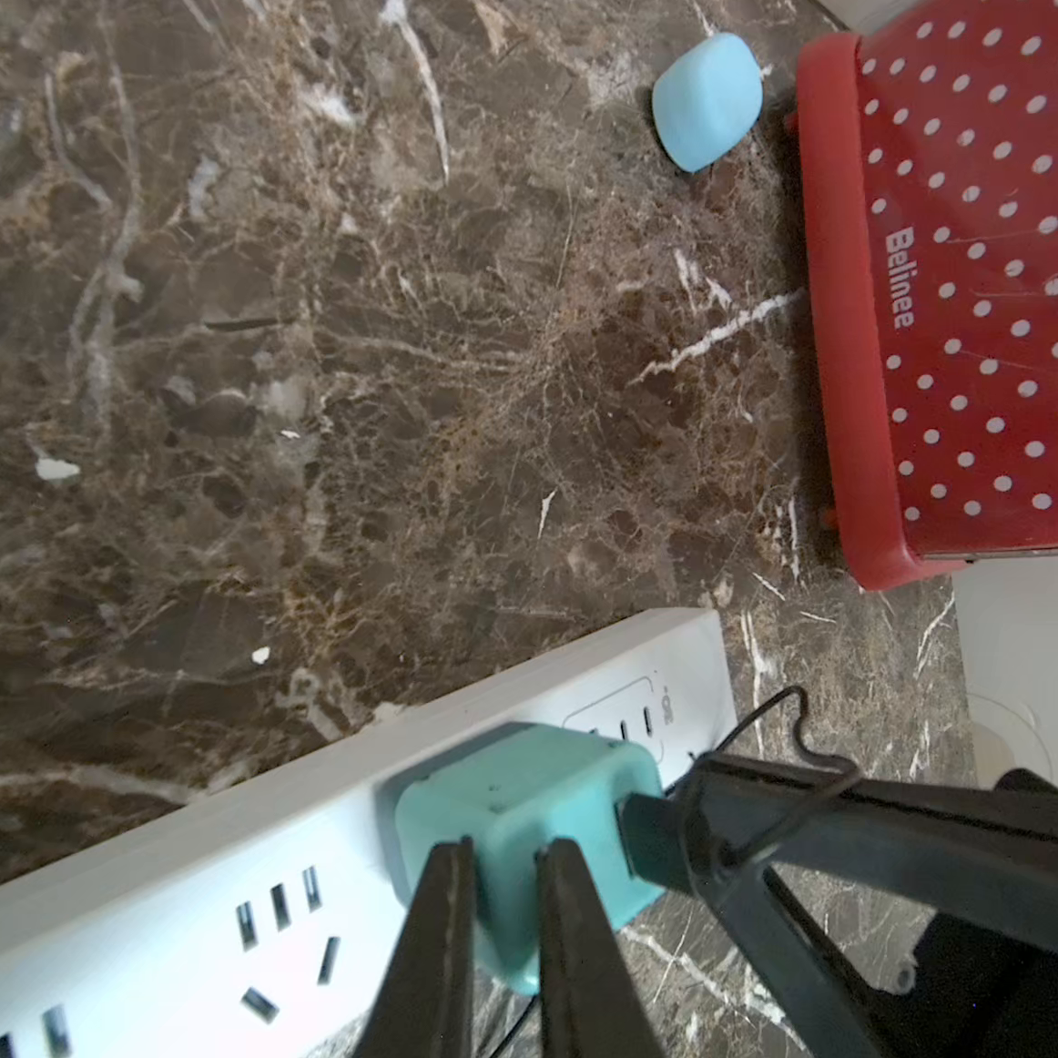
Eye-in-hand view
Ranking the pale-blue rounded plastic case @ <709, 99> and the teal plastic charger cube @ <513, 814> by distance from the camera, which comes out farther? Answer: pale-blue rounded plastic case
What's the distance between the teal plastic charger cube @ <513, 814> and the red white-dotted toaster @ <1052, 266>, in inches? Answer: 12.0
What's the depth of the white plastic power strip @ <164, 890> in this frame, in inches? Answer: 4.1
Wider than 0.9 inches? I mean the pale-blue rounded plastic case @ <709, 99>. Return a boolean. Answer: true
Tell me the distance from the camera to the red white-dotted toaster @ <1052, 266>. Give it in inches. Answer: 9.9
